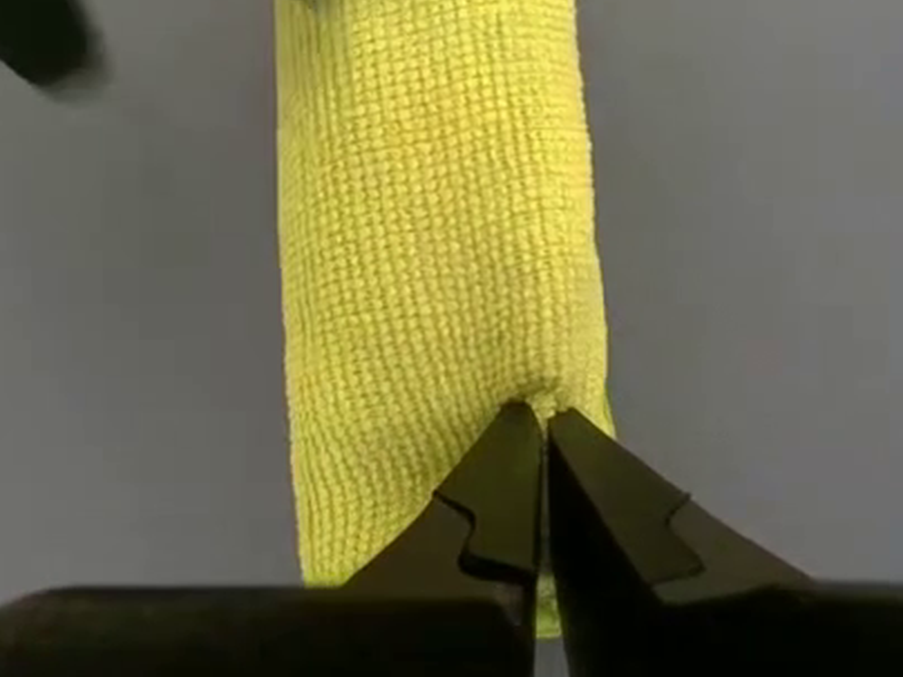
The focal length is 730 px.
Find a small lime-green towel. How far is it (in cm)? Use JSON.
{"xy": [443, 293], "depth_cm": 10.2}
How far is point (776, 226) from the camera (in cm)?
13.0
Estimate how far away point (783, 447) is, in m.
0.119
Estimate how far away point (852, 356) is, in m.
0.121
